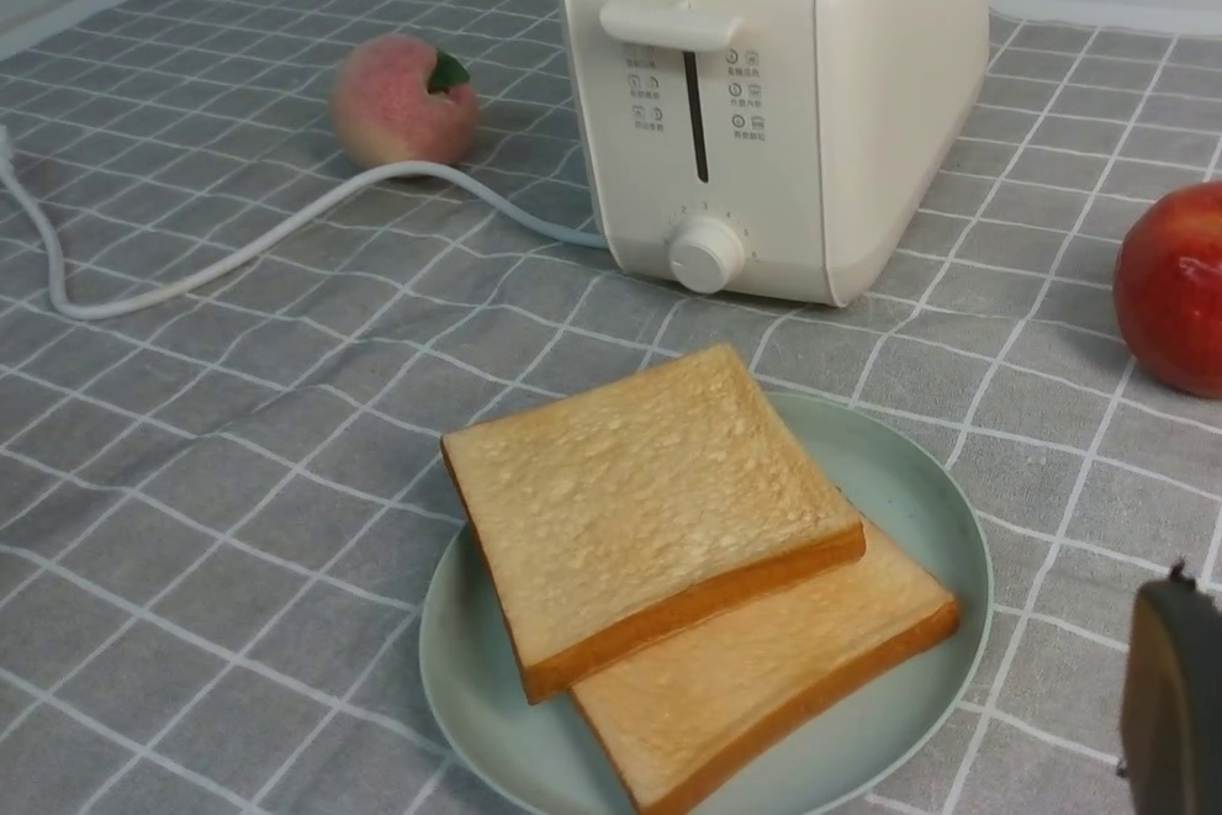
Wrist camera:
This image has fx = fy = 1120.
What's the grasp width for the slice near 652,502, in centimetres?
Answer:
11.2 cm.
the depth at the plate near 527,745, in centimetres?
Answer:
34.4 cm.
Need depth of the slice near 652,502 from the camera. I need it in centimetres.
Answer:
37.5 cm.
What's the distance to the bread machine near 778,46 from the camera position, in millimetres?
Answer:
410 mm.
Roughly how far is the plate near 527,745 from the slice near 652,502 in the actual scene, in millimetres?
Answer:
85 mm.
